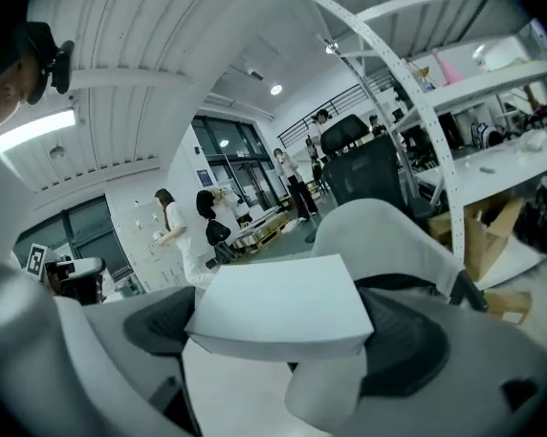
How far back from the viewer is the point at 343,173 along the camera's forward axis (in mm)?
892

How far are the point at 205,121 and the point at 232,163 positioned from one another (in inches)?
73.10

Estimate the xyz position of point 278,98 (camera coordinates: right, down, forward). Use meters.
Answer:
(0.247, -5.492, 5.489)

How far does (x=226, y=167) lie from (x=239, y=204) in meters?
1.61

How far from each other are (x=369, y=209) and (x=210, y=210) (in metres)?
2.84

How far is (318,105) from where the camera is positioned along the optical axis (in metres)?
5.17

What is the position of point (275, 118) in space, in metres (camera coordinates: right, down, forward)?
(0.126, -5.102, 6.441)

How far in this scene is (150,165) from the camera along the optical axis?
217.8cm

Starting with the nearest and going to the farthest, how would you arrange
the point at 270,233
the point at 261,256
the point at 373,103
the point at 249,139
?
the point at 373,103 → the point at 261,256 → the point at 270,233 → the point at 249,139

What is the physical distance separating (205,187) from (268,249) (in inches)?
82.67

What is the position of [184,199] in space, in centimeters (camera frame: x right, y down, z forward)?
(-182.5, -39.4, 264.7)

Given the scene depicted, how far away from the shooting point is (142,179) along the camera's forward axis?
2095 mm

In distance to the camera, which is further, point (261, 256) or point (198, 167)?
point (198, 167)

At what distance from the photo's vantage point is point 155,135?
174.2cm

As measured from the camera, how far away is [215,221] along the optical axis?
2.69 metres

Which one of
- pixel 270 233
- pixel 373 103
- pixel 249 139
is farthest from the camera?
pixel 249 139

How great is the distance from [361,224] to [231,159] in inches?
187.84

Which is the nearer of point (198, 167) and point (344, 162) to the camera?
point (344, 162)

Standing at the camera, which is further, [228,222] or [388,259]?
[228,222]

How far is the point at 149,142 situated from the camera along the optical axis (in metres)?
1.80

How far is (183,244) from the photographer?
1451 millimetres

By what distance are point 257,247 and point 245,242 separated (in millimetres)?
227

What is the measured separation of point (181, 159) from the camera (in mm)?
2845
